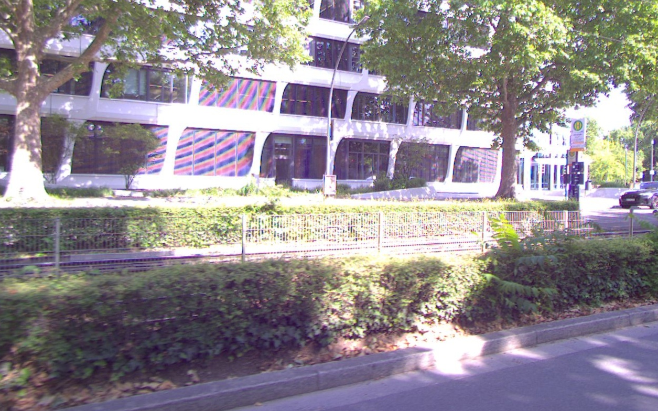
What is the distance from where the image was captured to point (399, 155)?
3402 centimetres

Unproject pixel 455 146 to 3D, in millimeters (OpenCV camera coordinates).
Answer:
(11167, -5013, 45019)

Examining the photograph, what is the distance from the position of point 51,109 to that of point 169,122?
7907 millimetres

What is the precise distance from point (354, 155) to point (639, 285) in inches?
1324

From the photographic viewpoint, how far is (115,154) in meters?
27.3

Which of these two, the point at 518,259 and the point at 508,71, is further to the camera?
the point at 508,71

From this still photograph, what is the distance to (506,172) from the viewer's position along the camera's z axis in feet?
104

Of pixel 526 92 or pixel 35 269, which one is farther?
pixel 526 92

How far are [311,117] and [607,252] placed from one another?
3244 centimetres

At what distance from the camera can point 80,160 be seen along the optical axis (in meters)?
31.2

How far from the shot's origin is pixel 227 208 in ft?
36.7

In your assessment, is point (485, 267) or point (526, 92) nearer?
point (485, 267)

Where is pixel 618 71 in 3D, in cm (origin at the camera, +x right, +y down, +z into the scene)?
(1339, -599, 2313)

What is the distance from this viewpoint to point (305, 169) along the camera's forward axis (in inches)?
1494

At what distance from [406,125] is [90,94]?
23126 millimetres

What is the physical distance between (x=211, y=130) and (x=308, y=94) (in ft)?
25.2

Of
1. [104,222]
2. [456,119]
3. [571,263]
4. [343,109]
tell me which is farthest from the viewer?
[456,119]

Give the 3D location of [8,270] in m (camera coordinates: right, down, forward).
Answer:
(-4.50, 0.87, 7.49)

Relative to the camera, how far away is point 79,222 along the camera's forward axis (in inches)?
393

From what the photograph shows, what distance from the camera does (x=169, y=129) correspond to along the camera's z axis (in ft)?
109

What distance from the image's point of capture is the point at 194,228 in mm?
10945

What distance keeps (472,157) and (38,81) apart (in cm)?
3483

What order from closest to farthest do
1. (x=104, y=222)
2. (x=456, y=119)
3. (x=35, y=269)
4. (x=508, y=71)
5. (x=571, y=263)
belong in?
(x=571, y=263), (x=35, y=269), (x=104, y=222), (x=508, y=71), (x=456, y=119)
